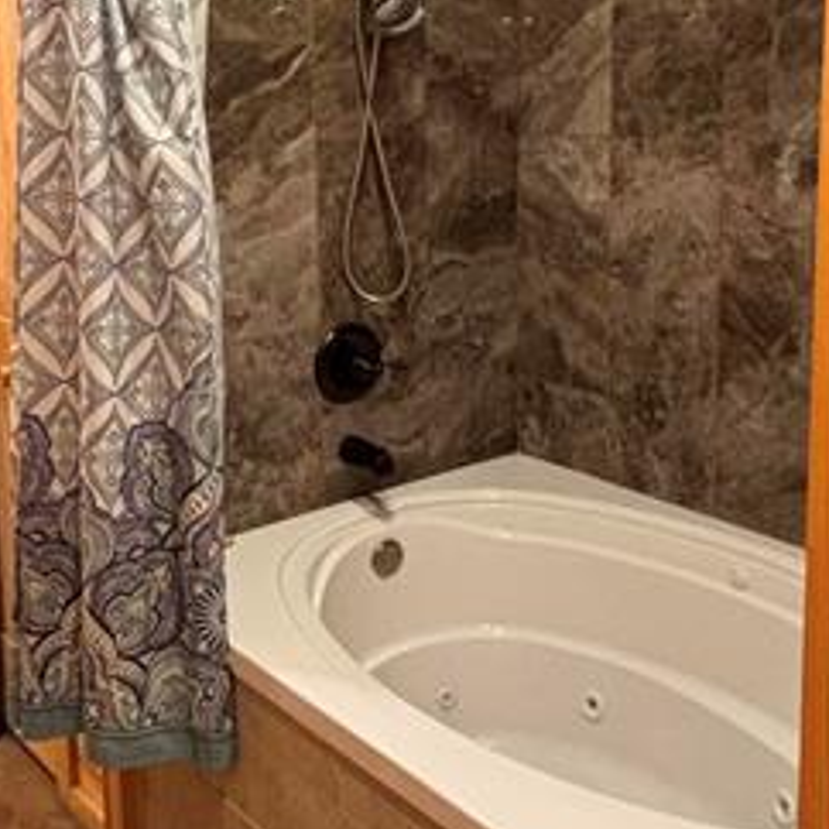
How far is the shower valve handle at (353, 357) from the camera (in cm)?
242.4
